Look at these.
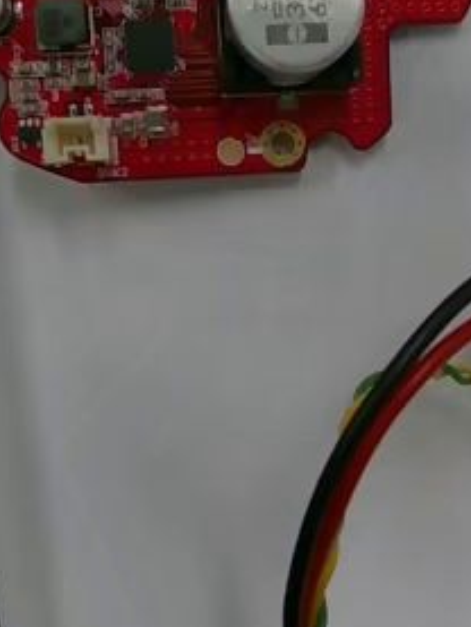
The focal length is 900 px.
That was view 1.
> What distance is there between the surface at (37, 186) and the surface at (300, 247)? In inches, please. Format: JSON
{"result_in": 1.5}
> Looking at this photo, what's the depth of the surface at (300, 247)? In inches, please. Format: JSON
{"result_in": 5.0}
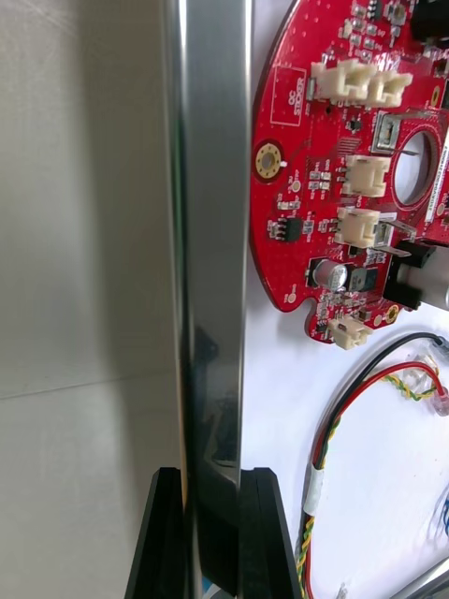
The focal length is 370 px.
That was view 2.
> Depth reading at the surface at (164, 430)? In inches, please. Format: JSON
{"result_in": 5.1}
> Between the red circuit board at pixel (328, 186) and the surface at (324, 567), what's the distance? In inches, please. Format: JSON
{"result_in": 8.7}
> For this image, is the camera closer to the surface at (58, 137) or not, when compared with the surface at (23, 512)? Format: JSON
{"result": true}
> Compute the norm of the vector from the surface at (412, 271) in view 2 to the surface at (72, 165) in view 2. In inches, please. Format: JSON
{"result_in": 4.4}
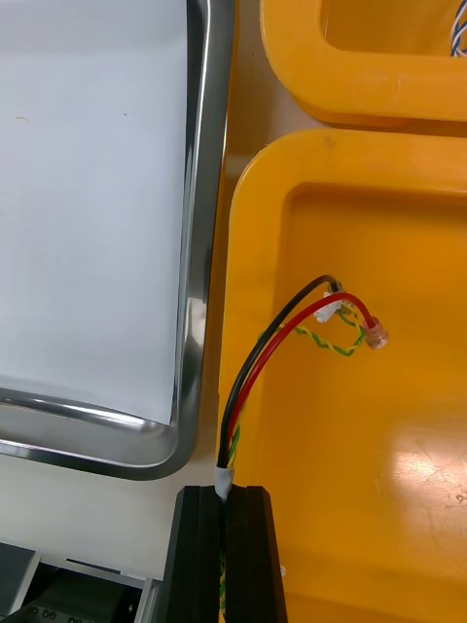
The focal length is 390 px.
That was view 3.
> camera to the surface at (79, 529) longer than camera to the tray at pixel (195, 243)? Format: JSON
{"result": true}
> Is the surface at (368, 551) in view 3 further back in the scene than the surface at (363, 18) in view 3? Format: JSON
{"result": true}
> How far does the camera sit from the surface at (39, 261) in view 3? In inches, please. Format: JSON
{"result_in": 8.3}
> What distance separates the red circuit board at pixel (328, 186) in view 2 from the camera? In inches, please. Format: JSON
{"result_in": 4.4}
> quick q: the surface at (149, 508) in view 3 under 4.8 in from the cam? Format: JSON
{"result": false}
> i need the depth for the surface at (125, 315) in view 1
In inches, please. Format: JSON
{"result_in": 5.2}
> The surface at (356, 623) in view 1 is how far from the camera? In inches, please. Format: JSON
{"result_in": 5.2}
